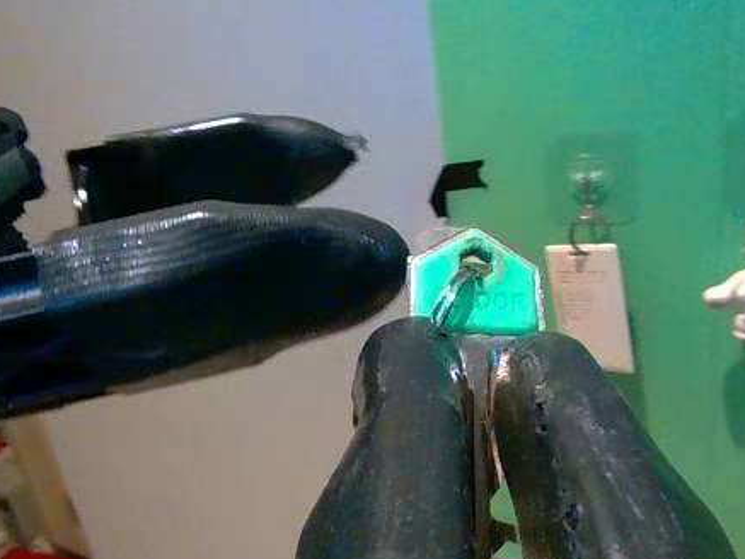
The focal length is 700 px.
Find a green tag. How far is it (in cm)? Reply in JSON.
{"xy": [469, 278], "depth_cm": 11.4}
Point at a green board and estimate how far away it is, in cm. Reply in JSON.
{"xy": [652, 34], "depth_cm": 31.9}
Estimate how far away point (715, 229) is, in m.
0.34
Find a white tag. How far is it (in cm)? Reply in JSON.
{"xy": [587, 282], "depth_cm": 37.0}
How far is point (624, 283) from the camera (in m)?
0.37
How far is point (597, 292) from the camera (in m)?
0.37
